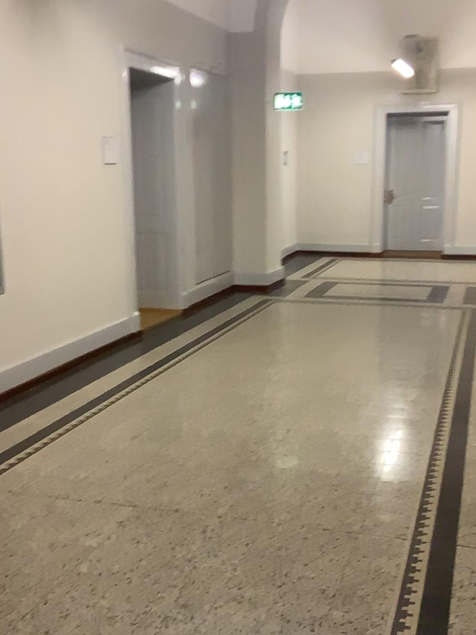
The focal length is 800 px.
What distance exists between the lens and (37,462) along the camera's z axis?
4.11 meters

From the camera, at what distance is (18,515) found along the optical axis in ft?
11.6

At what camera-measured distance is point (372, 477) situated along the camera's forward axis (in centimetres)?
387

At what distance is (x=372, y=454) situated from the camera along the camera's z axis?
13.6 feet

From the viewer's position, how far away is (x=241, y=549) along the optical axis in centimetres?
319

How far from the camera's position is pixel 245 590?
288 centimetres

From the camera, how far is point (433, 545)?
10.5 ft

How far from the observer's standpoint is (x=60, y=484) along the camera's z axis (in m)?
3.83

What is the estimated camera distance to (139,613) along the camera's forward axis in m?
2.75
